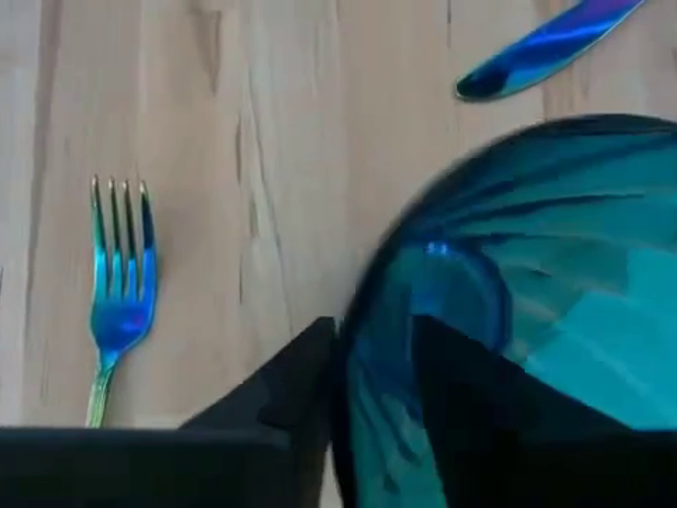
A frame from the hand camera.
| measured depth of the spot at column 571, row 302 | 18.1 centimeters |
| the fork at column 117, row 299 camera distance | 17.7 centimeters |
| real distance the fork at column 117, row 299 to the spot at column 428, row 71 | 15.9 centimeters |
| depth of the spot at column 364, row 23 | 20.0 centimeters |
